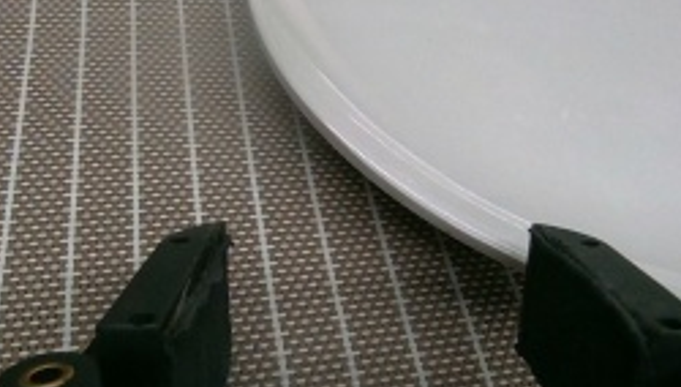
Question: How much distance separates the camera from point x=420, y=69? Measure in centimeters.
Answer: 15.8 centimeters

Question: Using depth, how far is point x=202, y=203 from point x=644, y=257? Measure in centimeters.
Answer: 9.1 centimeters

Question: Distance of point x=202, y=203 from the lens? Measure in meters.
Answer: 0.129 meters

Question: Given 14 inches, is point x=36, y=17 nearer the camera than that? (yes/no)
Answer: Yes

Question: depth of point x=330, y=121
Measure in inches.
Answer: 4.8 inches

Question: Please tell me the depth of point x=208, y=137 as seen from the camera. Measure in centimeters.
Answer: 14.0 centimeters

